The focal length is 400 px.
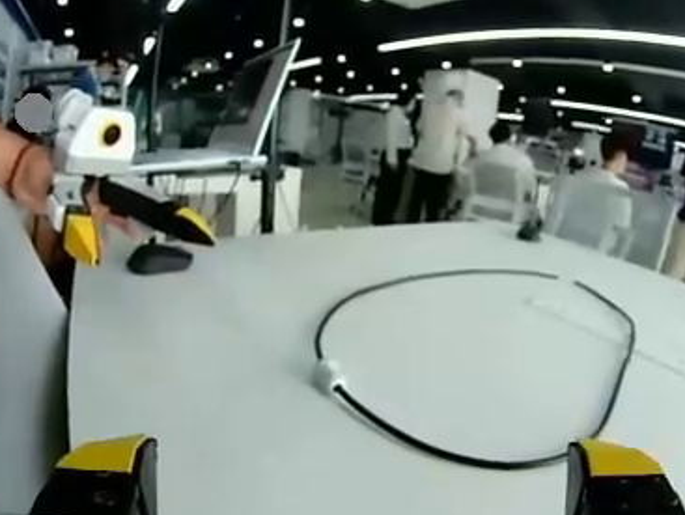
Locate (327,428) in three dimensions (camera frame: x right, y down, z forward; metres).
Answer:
(-0.011, 0.123, 0.266)

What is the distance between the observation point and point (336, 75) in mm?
5068

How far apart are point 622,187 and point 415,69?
4563 millimetres

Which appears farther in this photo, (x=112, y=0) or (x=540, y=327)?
(x=112, y=0)

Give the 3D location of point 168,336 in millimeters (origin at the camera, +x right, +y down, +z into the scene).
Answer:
(-172, 79, 359)

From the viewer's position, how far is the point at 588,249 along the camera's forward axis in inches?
39.34

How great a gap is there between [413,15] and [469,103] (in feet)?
4.346

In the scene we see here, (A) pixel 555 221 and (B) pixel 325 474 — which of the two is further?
(A) pixel 555 221

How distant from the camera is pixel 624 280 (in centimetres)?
70.9

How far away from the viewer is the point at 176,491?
187 millimetres

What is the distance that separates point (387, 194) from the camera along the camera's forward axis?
402.2 centimetres

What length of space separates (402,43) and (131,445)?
5263 mm

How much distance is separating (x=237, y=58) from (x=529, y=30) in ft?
11.342

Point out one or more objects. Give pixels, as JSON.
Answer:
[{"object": "cable", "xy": [484, 463]}]

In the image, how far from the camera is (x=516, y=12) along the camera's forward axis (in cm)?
314.6

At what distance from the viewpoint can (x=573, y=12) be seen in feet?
8.966

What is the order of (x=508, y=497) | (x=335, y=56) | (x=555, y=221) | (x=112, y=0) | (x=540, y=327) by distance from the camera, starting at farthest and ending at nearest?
(x=335, y=56) > (x=112, y=0) > (x=555, y=221) > (x=540, y=327) > (x=508, y=497)

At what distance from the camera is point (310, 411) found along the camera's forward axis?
0.284m
